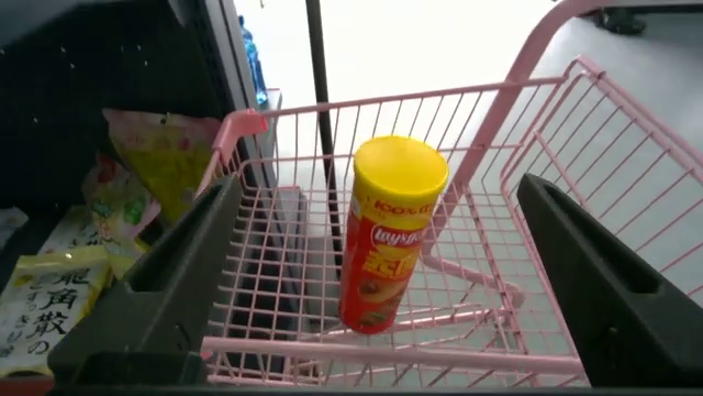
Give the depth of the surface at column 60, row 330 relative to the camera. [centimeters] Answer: 45.2 cm from the camera.
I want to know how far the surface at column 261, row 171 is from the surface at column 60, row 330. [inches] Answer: approx 13.0 in
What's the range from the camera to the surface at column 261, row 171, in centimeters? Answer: Depth: 56.2 cm.
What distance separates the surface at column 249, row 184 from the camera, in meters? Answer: I'd say 0.552 m.
